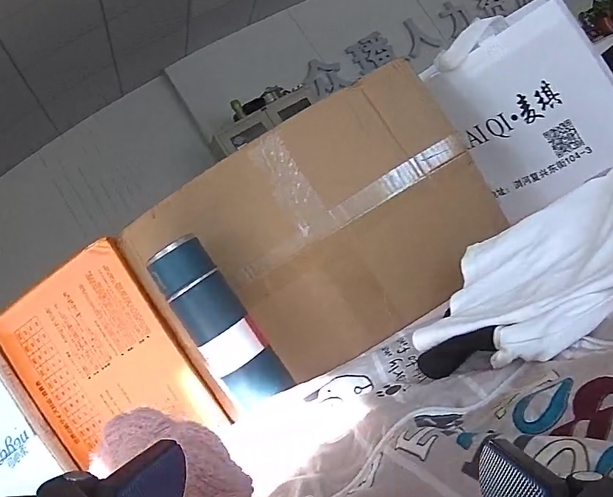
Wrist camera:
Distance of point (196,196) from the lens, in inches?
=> 24.7 inches.
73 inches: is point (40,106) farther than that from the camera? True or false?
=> True.
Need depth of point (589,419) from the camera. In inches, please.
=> 8.4 inches.
